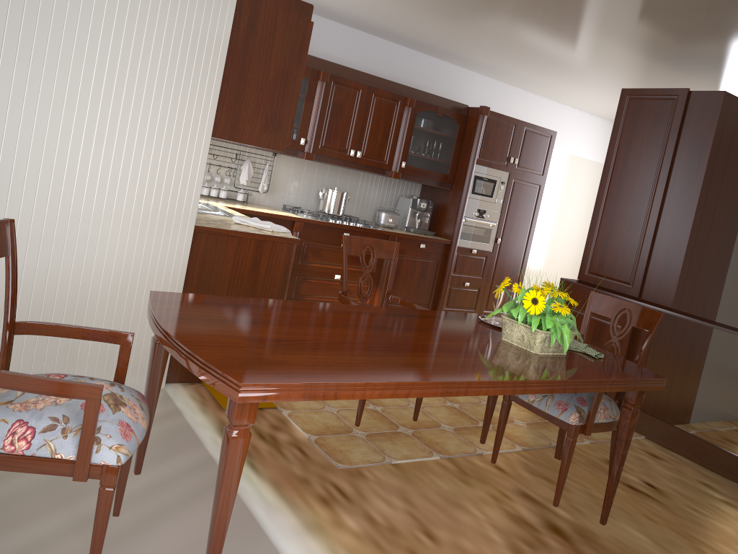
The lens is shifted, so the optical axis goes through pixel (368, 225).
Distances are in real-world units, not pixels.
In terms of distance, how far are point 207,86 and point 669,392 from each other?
3477mm

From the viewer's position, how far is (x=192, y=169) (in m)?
2.99

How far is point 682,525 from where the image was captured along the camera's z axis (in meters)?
2.83

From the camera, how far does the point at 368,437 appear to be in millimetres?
3057

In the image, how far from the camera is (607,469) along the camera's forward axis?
3308mm

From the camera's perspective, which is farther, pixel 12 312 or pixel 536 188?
pixel 536 188

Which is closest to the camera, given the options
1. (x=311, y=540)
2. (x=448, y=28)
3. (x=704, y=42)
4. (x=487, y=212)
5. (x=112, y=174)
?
(x=311, y=540)

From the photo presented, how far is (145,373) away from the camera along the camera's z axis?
301 cm

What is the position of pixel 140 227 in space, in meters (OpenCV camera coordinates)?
(-0.99, 0.01, 2.78)

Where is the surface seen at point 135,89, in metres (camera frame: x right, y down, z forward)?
(-0.95, -0.55, 2.58)

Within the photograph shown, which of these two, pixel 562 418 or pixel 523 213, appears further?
pixel 523 213

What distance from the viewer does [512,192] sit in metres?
6.06

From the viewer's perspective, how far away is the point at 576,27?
4.13 m

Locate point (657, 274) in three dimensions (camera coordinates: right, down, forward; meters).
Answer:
(1.88, 0.32, 4.15)

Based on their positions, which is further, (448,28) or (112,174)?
(448,28)

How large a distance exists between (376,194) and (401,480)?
3498 mm

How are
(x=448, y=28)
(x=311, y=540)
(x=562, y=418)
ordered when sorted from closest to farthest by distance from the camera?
(x=311, y=540)
(x=562, y=418)
(x=448, y=28)

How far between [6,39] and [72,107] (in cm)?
33

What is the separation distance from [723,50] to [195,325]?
3.79 meters

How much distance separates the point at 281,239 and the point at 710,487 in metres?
2.62

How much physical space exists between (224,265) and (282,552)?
157 centimetres

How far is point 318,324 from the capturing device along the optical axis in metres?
1.92

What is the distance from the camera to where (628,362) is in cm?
231
